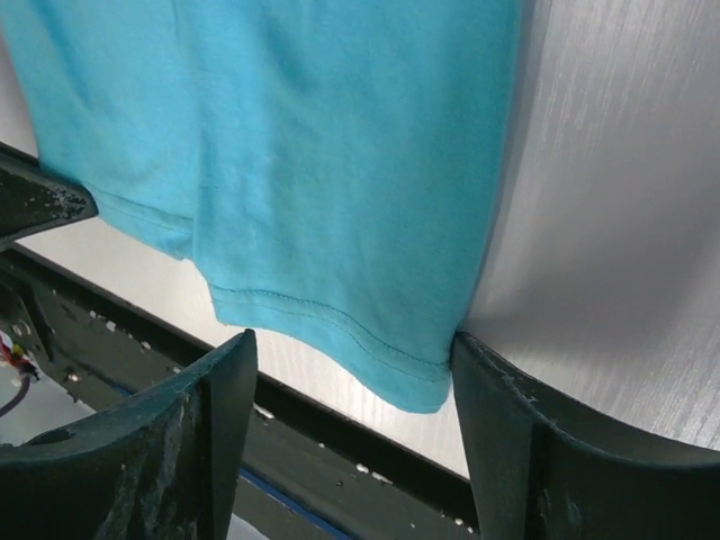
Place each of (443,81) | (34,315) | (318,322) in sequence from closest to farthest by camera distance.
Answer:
(443,81) < (318,322) < (34,315)

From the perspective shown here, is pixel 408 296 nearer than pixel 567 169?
No

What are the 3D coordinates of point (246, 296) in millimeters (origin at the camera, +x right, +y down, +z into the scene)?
(-40, 9, 175)

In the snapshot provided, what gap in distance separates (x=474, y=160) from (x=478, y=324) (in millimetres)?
49

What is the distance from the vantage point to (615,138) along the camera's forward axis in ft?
0.324

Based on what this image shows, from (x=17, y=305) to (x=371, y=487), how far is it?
30.4 centimetres

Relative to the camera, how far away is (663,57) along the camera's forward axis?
88 mm

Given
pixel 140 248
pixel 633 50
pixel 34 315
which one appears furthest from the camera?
pixel 34 315

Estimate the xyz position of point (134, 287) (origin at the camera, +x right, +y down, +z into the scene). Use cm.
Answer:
(-11.9, 0.9, 25.8)

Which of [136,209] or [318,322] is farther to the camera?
[136,209]

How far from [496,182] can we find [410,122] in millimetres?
26

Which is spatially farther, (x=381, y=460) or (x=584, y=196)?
(x=381, y=460)

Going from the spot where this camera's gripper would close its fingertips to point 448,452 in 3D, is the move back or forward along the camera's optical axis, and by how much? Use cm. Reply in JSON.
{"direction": "forward", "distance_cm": 2.7}

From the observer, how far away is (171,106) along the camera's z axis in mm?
168

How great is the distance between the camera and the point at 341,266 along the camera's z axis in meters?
0.151

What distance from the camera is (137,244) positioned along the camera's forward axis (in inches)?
9.21

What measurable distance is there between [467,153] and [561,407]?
0.199 feet

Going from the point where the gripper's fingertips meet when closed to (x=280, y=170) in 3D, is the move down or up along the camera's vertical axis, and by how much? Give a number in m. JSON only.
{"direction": "up", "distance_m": 0.052}

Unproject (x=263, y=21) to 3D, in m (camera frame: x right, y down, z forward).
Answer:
(-0.026, -0.066, 0.130)

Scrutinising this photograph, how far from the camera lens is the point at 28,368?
45.3cm

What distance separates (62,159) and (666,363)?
9.51 inches

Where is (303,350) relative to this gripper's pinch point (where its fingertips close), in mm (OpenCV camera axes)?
(-21, 11, 49)

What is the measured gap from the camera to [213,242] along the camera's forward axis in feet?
0.564

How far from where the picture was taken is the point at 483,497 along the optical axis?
11.1cm

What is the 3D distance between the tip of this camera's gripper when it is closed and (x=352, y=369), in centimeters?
2.1

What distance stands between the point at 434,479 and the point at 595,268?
11.8cm

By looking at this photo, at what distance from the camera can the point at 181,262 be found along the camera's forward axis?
218 mm
